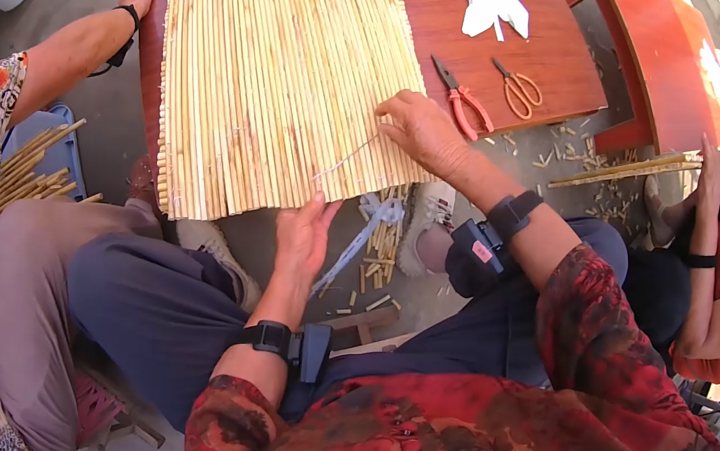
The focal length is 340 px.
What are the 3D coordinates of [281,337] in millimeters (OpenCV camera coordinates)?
(-81, 120, 344)

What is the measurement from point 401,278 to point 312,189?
0.337 m

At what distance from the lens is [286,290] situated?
15.26 inches

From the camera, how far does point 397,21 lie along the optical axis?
1.596 feet

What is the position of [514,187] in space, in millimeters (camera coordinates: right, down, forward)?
(167, -38, 341)

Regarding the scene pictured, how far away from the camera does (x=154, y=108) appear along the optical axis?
1.380 ft

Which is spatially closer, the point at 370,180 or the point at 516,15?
the point at 370,180

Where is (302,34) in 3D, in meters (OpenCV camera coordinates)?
(-0.082, -0.288, 0.457)

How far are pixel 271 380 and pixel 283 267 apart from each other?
0.138 metres

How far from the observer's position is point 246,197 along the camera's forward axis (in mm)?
428

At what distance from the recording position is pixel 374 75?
48.1cm

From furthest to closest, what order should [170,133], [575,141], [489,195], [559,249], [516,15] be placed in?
[575,141] → [516,15] → [170,133] → [489,195] → [559,249]

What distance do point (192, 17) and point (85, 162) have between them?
47.4cm

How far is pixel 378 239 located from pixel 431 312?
218 millimetres

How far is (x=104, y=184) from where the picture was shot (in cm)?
63.0

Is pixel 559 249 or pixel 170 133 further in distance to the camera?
pixel 170 133

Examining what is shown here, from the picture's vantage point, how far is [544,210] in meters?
0.320

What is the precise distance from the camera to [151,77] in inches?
16.67

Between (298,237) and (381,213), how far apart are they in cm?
31.7

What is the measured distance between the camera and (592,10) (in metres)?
0.787

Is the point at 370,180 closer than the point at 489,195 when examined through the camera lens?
No

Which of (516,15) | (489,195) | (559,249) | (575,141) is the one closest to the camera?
(559,249)

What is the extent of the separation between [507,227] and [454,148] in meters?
0.105
